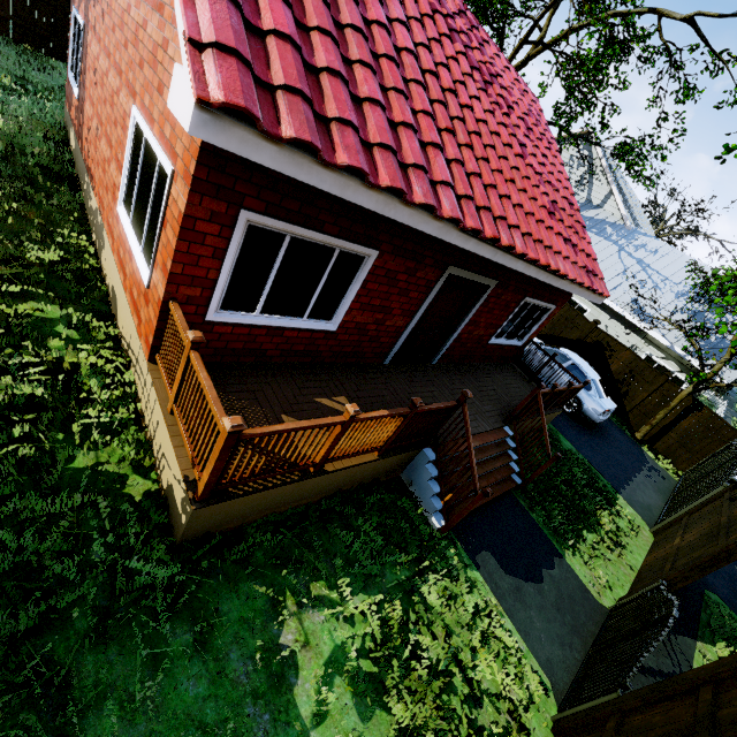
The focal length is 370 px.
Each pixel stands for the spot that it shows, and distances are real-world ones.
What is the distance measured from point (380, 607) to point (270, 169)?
16.3 ft

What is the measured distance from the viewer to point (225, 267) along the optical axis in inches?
160

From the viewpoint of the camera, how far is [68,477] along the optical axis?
3.74 metres

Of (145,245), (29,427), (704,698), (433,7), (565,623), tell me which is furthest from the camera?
(433,7)

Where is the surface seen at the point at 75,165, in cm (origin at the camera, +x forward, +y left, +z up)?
(835, 664, 461)

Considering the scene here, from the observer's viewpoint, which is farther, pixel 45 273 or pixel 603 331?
pixel 603 331

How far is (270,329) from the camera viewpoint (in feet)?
16.7

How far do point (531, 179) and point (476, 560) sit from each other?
737 cm

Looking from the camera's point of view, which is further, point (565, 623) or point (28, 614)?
point (565, 623)

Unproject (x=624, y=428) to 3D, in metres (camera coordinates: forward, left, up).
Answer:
(14.56, -10.13, -2.39)

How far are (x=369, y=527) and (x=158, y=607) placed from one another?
2621 millimetres

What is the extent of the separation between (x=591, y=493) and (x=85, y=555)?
9.97 metres

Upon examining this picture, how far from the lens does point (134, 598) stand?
3.27 meters

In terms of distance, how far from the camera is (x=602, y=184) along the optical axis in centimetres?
1994

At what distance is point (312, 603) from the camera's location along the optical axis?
3990mm

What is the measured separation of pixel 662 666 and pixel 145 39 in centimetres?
1160

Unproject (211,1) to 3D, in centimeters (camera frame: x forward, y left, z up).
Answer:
(265, 113, 264)

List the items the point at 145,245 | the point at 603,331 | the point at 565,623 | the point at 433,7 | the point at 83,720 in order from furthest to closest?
the point at 603,331 → the point at 433,7 → the point at 565,623 → the point at 145,245 → the point at 83,720

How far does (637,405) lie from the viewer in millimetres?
14992

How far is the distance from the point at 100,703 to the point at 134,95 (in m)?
6.34

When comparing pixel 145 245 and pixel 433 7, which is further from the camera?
pixel 433 7

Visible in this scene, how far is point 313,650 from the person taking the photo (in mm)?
3656

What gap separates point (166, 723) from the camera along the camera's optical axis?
2.81 metres
